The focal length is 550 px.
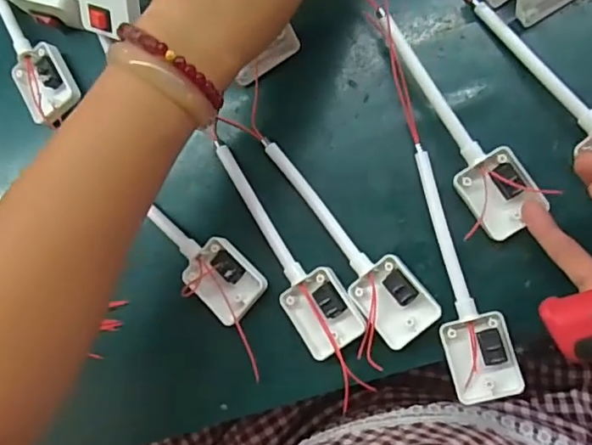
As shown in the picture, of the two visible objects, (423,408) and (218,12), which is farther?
(423,408)

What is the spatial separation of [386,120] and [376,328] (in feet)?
0.431

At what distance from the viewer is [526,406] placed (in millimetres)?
424

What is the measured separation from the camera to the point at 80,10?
0.360m

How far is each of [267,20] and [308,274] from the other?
0.148 metres

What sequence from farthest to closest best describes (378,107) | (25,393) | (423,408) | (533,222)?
(423,408) > (378,107) > (533,222) > (25,393)

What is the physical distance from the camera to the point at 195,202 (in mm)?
373

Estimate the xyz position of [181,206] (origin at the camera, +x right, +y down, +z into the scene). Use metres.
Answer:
(-0.078, -0.011, 0.374)

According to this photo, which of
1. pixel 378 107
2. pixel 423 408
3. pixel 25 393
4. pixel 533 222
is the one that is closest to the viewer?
pixel 25 393

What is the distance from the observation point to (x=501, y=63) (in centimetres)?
34.5

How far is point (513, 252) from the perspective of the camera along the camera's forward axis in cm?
33.3

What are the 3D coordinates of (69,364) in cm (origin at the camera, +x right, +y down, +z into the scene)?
(-11.1, 7.0, 27.0)

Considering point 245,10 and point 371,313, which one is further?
point 371,313

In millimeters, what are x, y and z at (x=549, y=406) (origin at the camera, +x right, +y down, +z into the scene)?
(195, 141, 423)

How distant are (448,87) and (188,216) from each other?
0.190 meters

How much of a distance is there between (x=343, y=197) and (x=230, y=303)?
98 millimetres

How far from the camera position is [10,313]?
0.244 metres

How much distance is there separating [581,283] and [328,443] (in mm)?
202

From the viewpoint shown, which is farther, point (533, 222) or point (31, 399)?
point (533, 222)

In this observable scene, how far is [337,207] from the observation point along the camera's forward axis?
35.0 centimetres

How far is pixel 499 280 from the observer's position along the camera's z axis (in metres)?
0.330

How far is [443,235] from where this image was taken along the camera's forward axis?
33.4 cm

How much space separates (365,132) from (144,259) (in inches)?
6.71
